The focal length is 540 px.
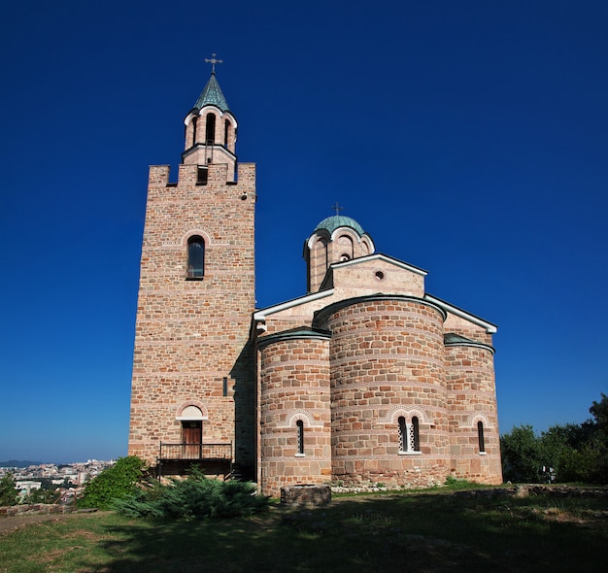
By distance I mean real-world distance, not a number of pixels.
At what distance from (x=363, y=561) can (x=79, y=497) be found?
1306 cm

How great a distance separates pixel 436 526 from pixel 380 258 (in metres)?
10.8

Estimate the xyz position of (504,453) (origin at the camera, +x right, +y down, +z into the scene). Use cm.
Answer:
(1230, 1021, 3297)

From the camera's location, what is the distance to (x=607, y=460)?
1903 cm

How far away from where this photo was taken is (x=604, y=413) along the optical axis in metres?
31.5

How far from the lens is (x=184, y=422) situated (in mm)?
19641

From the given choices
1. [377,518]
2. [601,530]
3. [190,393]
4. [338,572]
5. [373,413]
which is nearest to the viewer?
[338,572]

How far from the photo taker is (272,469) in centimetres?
1529

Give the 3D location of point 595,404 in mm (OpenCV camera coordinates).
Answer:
(17519, 7084, 32281)

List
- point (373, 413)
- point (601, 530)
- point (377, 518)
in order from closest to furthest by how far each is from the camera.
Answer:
point (601, 530), point (377, 518), point (373, 413)

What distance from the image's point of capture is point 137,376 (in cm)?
1986

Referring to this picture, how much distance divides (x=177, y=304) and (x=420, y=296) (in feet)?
30.1

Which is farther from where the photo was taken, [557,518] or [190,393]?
[190,393]

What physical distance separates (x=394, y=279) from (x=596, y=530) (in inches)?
445

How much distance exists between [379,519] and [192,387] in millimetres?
11589

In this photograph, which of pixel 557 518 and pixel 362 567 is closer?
pixel 362 567

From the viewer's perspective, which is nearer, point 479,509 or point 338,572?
point 338,572

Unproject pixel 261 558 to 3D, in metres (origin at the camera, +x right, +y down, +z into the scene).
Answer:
(-0.59, 3.82, 7.54)

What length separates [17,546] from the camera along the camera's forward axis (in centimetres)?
899

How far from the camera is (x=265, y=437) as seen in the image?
51.5ft

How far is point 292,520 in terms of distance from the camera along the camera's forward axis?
9.98 meters

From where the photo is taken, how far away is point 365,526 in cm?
890

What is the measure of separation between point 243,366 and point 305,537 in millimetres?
11667
